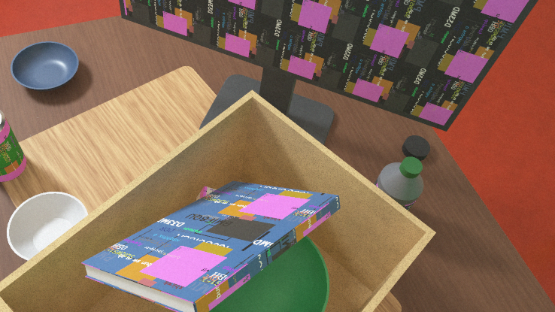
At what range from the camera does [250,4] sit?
73.8 centimetres

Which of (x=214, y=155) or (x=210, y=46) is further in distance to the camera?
(x=210, y=46)

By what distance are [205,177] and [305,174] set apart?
0.482 feet

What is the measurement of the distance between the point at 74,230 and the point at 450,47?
0.52 m

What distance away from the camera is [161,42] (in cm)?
102.8

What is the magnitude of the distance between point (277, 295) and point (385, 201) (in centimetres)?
17.7

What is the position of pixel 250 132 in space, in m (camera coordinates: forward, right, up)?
(0.755, -0.041, 0.034)

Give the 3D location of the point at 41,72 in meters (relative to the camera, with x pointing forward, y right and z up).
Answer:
(0.941, -0.440, 0.156)

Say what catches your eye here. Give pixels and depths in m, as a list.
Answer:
- cap [416,147]: 0.946 m
- book [210,245]: 0.522 m
- bowl [44,65]: 0.950 m

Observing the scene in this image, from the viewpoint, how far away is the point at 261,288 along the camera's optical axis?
0.63m

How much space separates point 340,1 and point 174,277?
0.42 metres

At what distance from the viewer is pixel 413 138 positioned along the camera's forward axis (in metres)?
0.96

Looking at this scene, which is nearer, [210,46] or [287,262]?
[287,262]

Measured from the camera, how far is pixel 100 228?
59.0 cm

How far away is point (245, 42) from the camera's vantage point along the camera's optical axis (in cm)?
80.1

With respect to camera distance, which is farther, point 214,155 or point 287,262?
point 214,155

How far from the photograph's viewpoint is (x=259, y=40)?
2.582 feet

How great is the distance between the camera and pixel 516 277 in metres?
0.84
